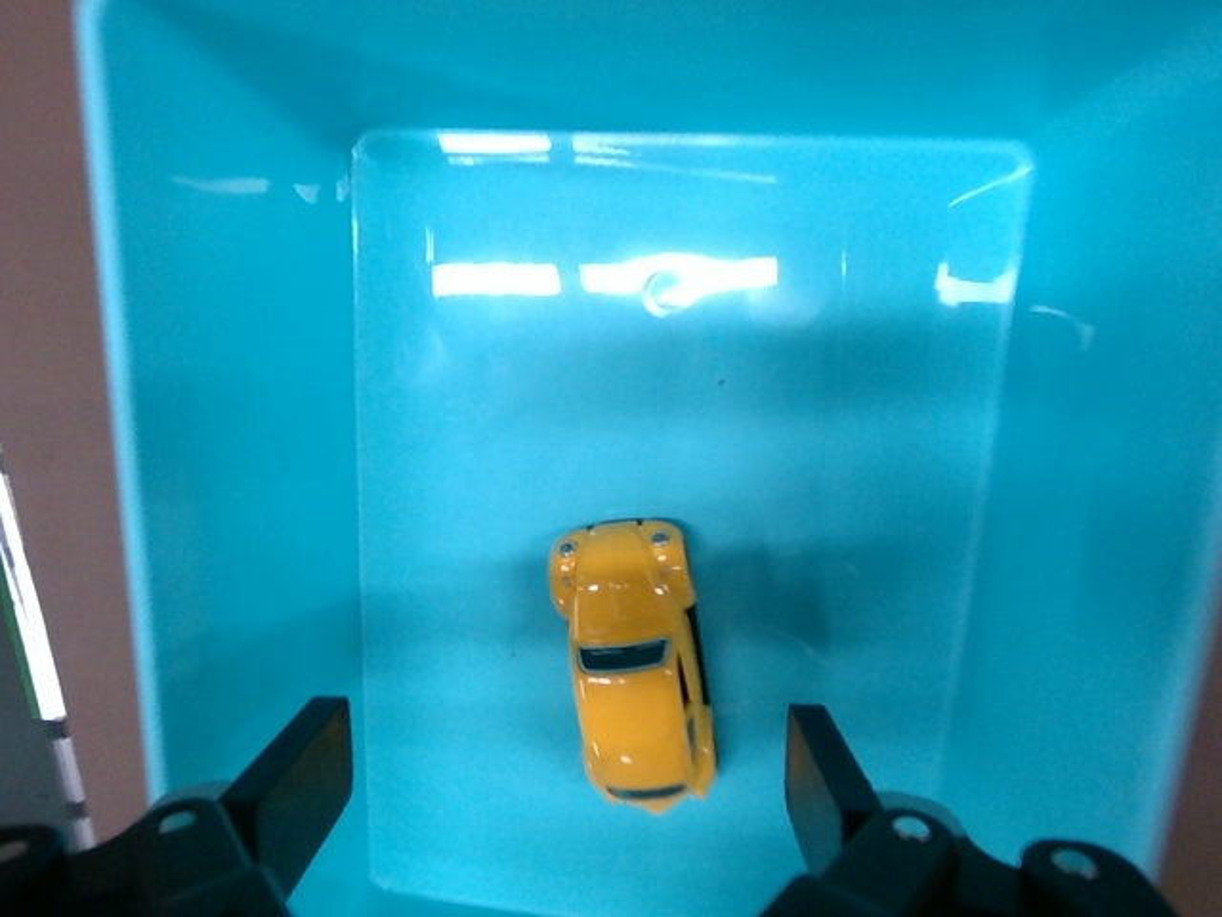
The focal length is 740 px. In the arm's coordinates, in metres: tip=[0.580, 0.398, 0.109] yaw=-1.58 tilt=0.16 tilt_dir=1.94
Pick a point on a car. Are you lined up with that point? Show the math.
Car: pixel (632, 663)
Going straight down, the gripper lands at: (620, 621)
Gap right in the picture ≈ 0.004 m
Gap up in the picture ≈ -0.012 m
Picture right, in the arm's axes = (cos(yaw), sin(yaw)) = (cos(-1.58), sin(-1.58)) = (-0.009, -1.000)
Picture up, in the arm's axes = (-sin(yaw), cos(yaw)) = (1.000, -0.009)
Move = gap right · picture right + gap up · picture up = 0.004 · (-0.009, -1.000) + (-0.012) · (1.000, -0.009) = (-0.012, -0.004) m
Target = tip + move = (0.580, 0.398) + (-0.012, -0.004) = (0.568, 0.394) m
Length of the move = √((-0.012)² + (-0.004)²) = 0.013 m
Lined up (within 0.02 m)? 0.013 < 0.02, so yes
